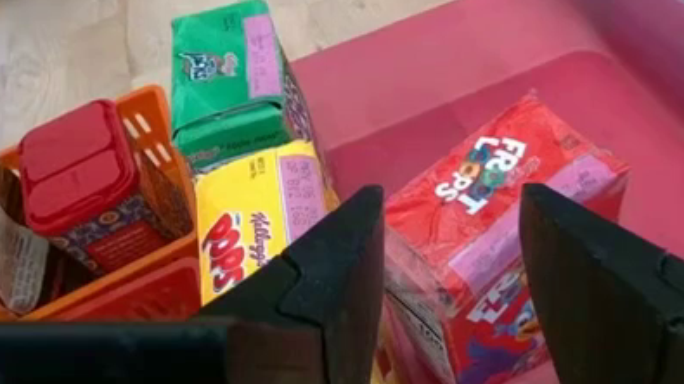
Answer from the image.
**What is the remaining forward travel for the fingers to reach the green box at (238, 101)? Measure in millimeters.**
Something like 94 millimeters.

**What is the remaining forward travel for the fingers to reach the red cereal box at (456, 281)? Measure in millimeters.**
Something like 23 millimeters.

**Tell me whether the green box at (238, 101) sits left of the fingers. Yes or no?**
Yes.

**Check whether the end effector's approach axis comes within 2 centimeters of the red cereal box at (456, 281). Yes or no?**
No.

